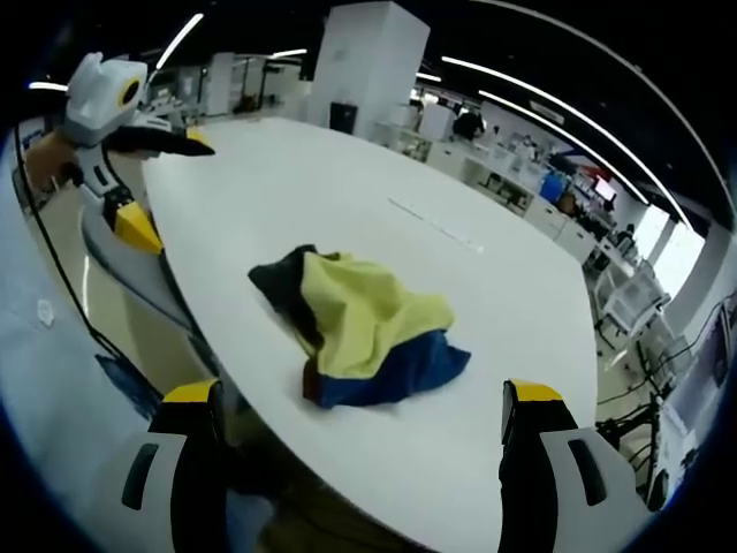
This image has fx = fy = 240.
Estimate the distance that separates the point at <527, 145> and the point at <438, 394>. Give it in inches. 248.4 inches
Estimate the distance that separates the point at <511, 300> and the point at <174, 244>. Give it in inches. 28.0 inches
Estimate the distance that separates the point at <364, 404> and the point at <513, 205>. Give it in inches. 179.8 inches
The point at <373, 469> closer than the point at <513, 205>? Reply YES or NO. YES
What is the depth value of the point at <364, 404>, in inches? 9.9 inches
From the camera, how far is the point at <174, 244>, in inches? 14.5 inches
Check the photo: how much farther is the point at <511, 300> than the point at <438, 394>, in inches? 7.3 inches
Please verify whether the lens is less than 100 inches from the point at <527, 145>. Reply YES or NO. NO
